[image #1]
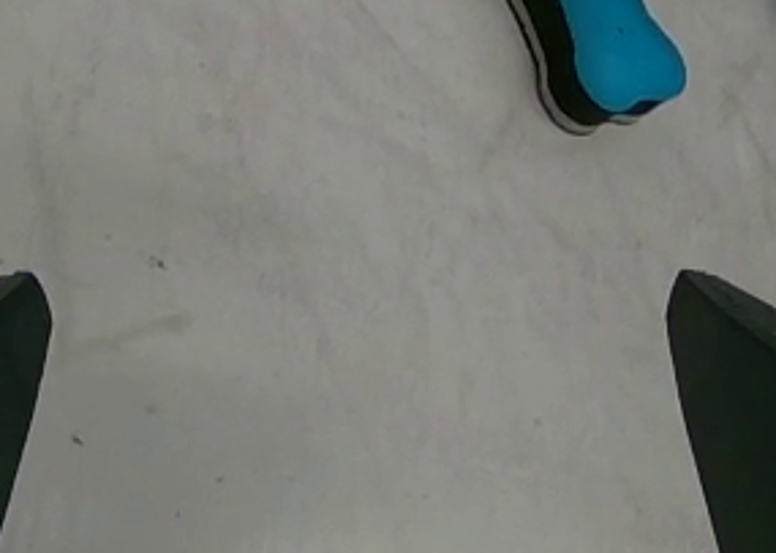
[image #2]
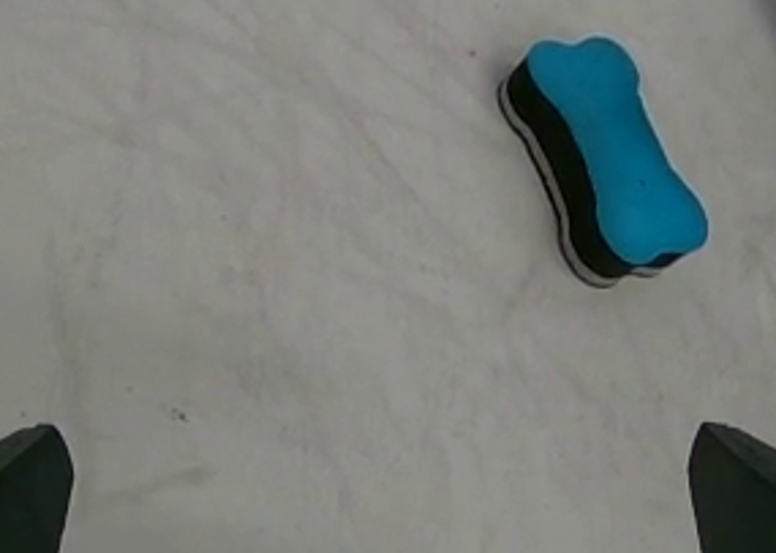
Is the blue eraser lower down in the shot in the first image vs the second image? No.
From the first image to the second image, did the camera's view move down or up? Up.
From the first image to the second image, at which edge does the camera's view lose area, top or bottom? Bottom.
